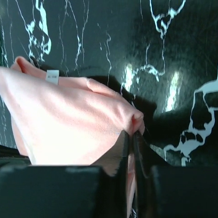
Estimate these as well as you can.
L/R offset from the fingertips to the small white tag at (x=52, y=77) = left by 90 mm
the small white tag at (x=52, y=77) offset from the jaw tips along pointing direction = 78 mm
